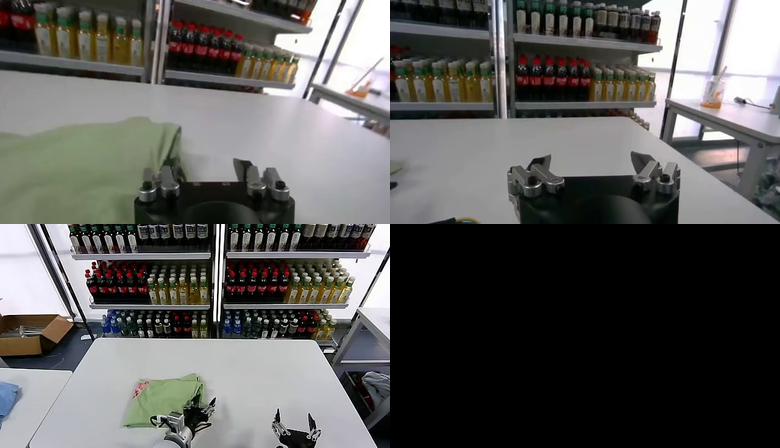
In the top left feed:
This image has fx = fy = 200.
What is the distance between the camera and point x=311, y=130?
~0.487 m
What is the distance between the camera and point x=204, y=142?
~0.340 m
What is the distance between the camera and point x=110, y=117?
~0.350 m
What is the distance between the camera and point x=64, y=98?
~0.376 m
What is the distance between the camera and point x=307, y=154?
~0.375 m
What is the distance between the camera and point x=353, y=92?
~1.092 m
